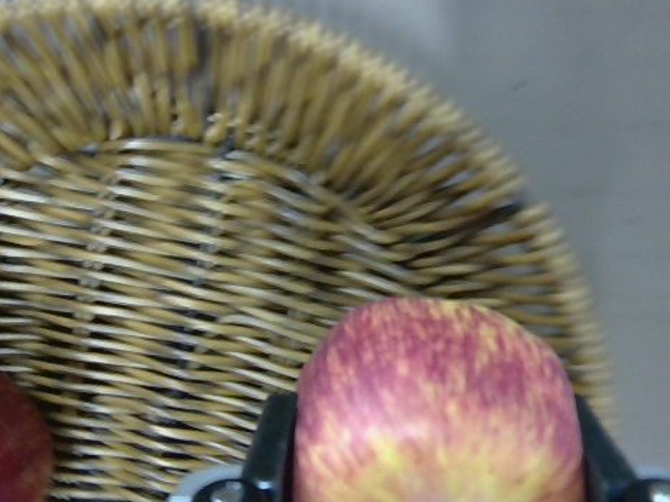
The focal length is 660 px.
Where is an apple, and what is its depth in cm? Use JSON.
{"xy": [438, 444], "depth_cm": 11.2}
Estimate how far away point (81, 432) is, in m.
0.207
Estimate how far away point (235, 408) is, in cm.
20.6
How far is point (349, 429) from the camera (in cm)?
11.5
